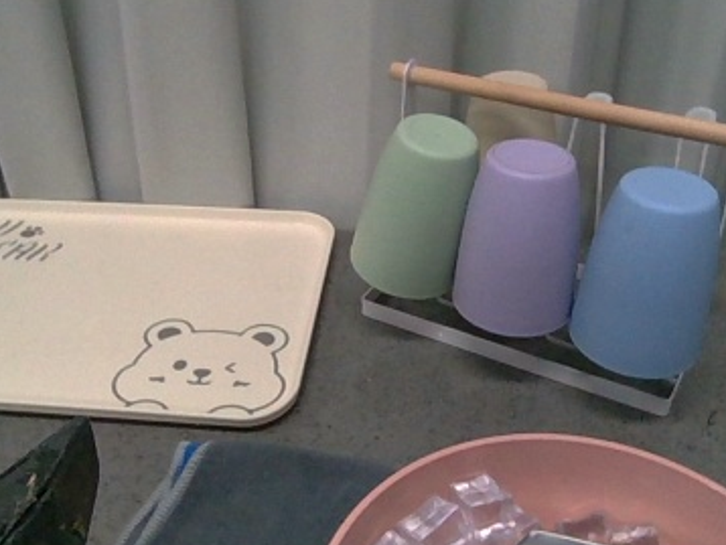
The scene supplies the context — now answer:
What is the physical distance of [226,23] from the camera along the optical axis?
0.633 m

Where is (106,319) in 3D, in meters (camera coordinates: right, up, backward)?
(-0.194, -0.035, -0.607)

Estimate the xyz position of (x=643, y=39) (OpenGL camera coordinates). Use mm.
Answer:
(231, 192, -663)

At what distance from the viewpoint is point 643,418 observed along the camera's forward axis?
52.1 cm

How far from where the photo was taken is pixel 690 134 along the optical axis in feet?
1.611

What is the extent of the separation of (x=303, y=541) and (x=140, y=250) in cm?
35.8

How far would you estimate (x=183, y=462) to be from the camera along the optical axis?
458 millimetres

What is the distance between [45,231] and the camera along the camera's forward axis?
0.717 metres

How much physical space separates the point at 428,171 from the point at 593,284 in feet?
0.389

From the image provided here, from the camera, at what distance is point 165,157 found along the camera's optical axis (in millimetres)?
704

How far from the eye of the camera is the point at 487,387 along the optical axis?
54.7 centimetres

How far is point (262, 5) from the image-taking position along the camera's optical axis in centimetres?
63.9

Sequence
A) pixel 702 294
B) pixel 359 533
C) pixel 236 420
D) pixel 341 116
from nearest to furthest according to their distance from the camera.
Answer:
pixel 359 533, pixel 702 294, pixel 236 420, pixel 341 116

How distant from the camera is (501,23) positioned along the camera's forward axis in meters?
0.645

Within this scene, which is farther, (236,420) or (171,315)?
(171,315)

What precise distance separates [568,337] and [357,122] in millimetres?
260

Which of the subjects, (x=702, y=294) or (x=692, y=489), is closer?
(x=692, y=489)

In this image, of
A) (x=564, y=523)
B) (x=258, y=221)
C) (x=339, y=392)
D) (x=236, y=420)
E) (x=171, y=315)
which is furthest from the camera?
(x=258, y=221)

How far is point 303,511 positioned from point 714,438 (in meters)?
0.262

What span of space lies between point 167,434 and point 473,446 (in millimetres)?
228

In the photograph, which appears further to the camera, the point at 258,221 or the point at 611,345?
the point at 258,221

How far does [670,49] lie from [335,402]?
392 millimetres

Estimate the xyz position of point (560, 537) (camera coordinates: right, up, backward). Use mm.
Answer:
(80, -107, -328)
